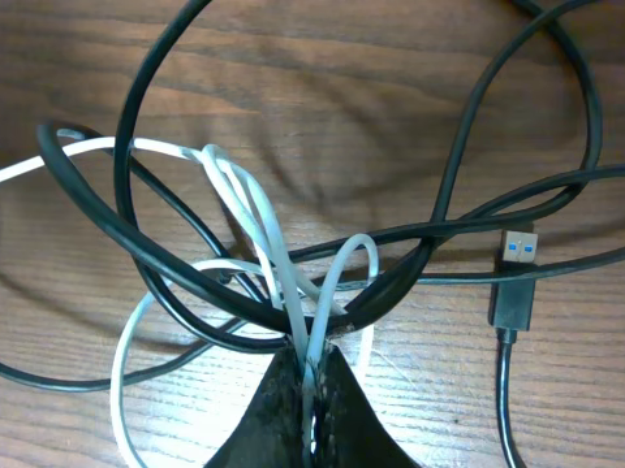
Work out how far the surface at (173, 186) is from the camera's viewpoint.
0.196 m
Depth estimate for the surface at (11, 167), please.
0.194 m
Measure the straight-line distance from the surface at (74, 233) to the surface at (61, 220).
0.010 m
The surface at (542, 294) closer than the surface at (74, 233)? Reply YES or NO.
YES
Next: depth of the surface at (61, 220) minus depth of the surface at (179, 310).
0.086 m
